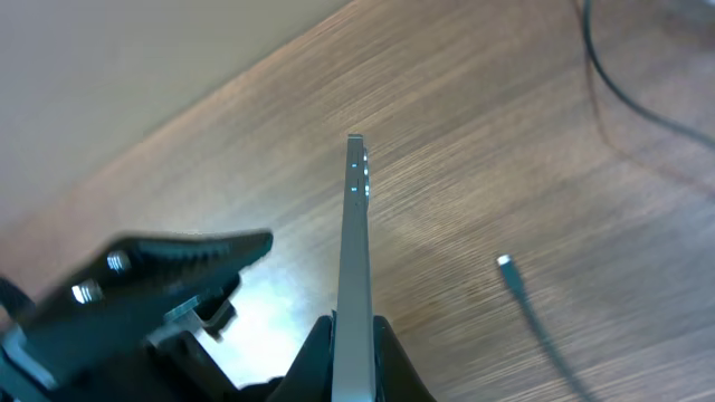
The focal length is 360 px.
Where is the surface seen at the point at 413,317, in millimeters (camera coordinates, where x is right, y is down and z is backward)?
(55, 108, -331)

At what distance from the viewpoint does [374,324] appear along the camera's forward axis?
8.3 centimetres

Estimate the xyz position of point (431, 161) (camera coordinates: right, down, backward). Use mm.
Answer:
(79, -39, -369)

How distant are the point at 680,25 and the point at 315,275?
413 mm

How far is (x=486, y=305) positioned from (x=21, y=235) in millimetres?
693

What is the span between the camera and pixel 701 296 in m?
0.266

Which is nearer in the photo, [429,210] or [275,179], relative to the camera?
[429,210]

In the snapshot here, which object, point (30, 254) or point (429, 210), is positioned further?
point (30, 254)

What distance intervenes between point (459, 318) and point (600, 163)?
0.184 metres

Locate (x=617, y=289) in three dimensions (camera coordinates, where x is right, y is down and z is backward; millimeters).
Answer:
(209, 71, -284)

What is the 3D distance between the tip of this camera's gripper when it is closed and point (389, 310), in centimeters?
25.7

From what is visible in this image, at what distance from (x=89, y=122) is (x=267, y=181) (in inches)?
10.57

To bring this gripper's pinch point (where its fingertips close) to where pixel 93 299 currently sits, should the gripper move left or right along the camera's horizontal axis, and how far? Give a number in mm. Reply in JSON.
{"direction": "left", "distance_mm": 88}

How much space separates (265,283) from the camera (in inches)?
15.55

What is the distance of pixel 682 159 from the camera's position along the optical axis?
295mm

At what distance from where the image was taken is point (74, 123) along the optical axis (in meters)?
0.475

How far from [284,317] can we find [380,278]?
11.1 cm

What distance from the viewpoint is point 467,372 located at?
30.4cm

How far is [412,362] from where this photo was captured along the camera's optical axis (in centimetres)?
32.1

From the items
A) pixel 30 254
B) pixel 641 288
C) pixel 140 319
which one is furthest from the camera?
pixel 30 254

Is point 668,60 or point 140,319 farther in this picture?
point 668,60

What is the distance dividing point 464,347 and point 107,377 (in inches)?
10.30

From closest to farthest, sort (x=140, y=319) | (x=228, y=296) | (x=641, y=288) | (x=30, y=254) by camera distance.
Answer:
(x=140, y=319) < (x=228, y=296) < (x=641, y=288) < (x=30, y=254)

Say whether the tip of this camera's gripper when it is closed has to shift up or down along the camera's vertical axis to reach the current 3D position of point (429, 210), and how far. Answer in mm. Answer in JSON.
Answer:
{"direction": "up", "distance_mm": 25}

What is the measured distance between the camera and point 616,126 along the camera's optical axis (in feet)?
1.047

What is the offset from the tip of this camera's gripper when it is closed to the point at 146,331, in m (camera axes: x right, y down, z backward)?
(-0.069, 0.009, -0.026)

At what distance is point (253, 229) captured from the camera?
0.421 metres
